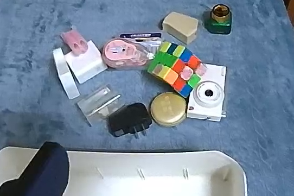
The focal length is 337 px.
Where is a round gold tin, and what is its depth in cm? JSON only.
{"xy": [168, 109], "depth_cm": 48.0}
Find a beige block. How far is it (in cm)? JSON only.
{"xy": [180, 26], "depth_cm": 56.3}
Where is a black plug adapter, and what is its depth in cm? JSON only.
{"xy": [130, 120], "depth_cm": 46.8}
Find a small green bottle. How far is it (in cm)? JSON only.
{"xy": [218, 18], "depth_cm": 56.0}
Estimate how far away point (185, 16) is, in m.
0.578
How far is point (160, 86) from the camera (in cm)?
52.2
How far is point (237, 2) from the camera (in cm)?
62.3
